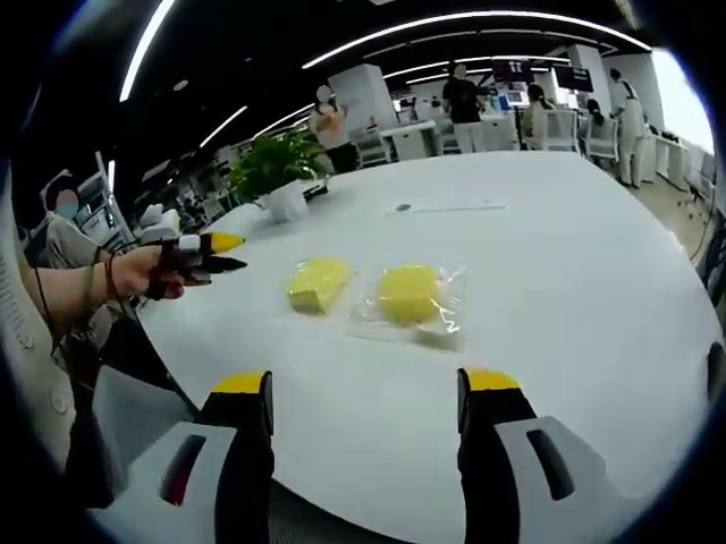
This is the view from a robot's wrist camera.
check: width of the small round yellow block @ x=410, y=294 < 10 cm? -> yes
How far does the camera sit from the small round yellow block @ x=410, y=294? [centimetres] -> 28.8
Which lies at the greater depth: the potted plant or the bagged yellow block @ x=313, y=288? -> potted plant
